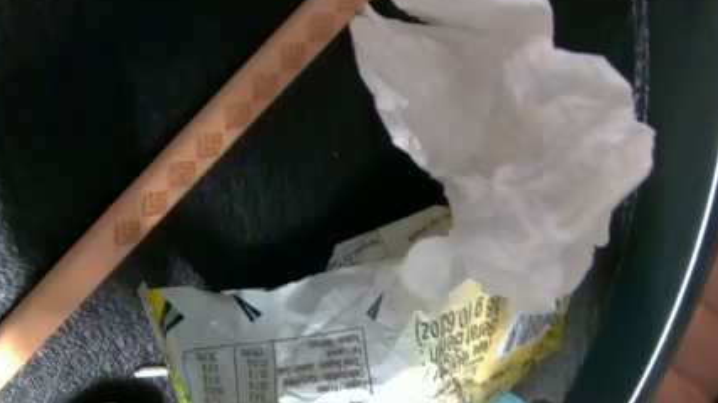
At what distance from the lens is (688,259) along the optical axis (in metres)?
0.167

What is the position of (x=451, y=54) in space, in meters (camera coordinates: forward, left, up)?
(0.094, -0.015, 0.025)

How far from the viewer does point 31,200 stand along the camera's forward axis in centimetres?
9.1

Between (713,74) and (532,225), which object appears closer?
(532,225)

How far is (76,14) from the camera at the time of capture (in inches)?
3.36

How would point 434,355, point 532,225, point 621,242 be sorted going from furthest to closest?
point 621,242 > point 434,355 > point 532,225

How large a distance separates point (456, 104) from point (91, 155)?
0.063 m

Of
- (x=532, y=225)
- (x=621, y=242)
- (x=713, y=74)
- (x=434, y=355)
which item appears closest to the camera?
(x=532, y=225)

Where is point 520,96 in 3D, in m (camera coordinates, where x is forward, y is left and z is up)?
(0.086, -0.024, 0.016)

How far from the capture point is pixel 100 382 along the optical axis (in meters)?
0.109

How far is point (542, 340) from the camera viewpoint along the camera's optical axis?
138 mm

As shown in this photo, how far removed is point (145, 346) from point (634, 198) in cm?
14.3

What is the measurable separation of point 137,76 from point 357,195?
5.2cm

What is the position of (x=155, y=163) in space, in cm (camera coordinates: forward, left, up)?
(9.6, 3.6, 0.7)

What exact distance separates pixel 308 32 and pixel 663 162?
0.115 m

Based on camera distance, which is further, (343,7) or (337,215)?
(337,215)

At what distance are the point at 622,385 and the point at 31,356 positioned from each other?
178mm

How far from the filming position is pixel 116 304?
10.5 centimetres

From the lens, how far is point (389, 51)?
10.1 centimetres

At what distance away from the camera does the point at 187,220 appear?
0.349ft

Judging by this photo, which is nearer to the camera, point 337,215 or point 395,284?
point 395,284

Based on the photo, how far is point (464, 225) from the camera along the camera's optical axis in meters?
0.085

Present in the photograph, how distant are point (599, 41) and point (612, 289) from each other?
0.274 feet
